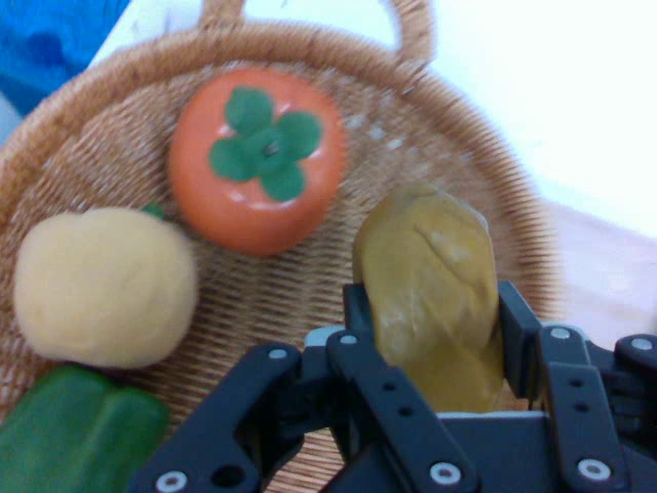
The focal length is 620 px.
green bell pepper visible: Y
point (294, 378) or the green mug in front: Not in the image
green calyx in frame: Y
